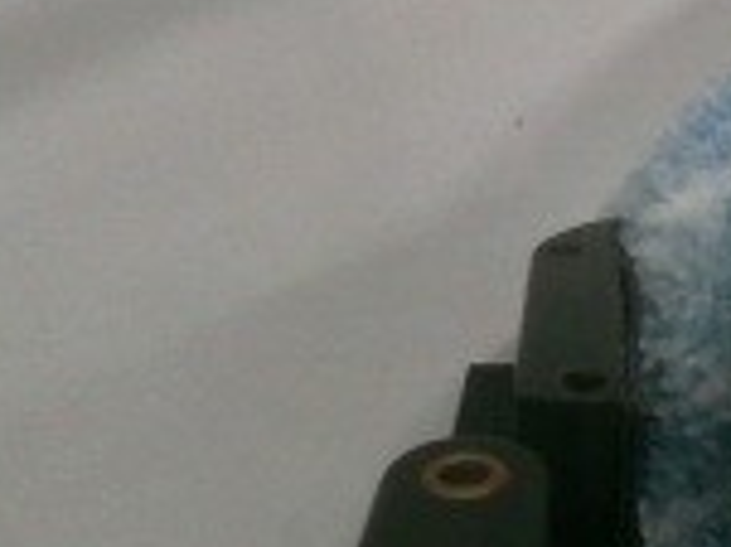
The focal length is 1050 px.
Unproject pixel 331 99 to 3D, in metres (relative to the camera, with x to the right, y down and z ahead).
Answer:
(-0.003, -0.020, 0.123)

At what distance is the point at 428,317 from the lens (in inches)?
4.49

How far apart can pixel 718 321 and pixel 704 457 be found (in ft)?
0.04

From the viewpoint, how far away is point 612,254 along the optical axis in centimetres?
8.4

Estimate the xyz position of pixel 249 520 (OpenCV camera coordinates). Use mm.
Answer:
(-11, 24, 106)

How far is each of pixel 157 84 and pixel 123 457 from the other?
41 millimetres

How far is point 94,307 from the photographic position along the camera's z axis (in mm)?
113

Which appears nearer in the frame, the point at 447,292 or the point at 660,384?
the point at 660,384

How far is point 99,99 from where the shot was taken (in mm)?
121

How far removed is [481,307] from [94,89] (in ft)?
0.16

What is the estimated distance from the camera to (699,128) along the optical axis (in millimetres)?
90

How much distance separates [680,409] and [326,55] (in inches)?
2.49

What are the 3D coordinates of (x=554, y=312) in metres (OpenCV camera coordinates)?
(0.014, 0.003, 0.077)

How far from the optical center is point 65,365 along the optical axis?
111mm

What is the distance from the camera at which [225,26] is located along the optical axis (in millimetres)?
125

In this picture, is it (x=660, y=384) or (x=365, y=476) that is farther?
(x=365, y=476)

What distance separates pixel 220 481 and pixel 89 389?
0.02 m

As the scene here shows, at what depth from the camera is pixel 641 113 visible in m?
0.12

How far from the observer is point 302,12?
0.416ft
